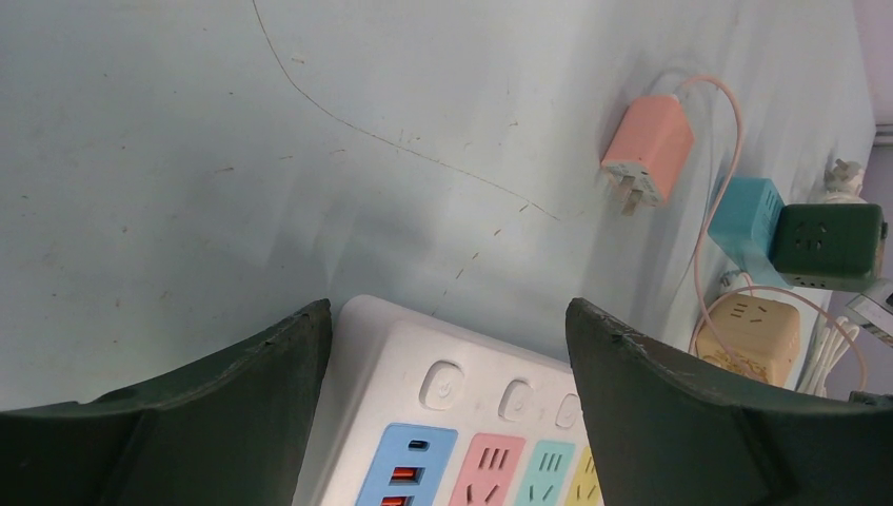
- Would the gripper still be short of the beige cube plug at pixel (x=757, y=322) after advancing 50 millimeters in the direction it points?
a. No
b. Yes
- b.
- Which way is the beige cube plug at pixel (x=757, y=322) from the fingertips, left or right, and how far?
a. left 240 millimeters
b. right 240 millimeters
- b.
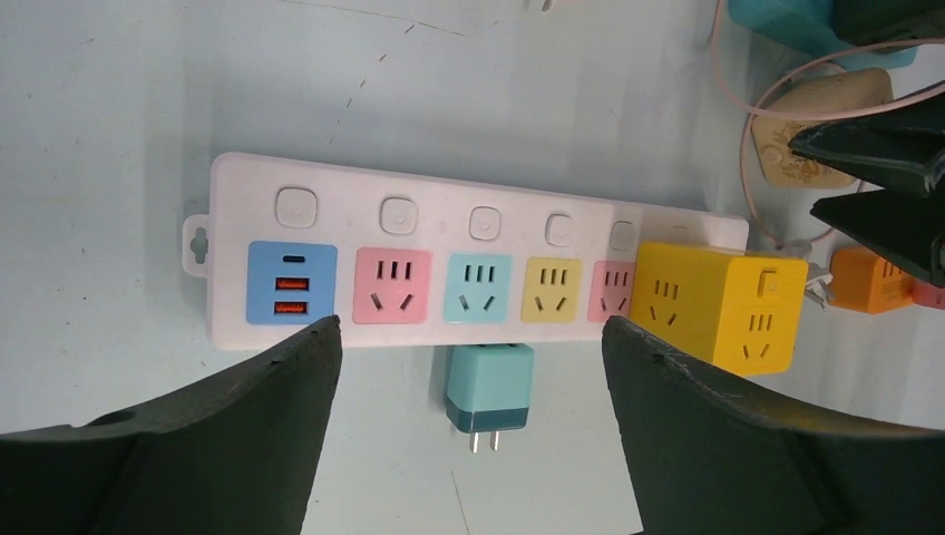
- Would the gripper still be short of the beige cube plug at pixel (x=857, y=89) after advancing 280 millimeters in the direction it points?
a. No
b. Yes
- a.
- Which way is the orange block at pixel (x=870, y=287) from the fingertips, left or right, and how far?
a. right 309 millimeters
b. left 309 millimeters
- a.
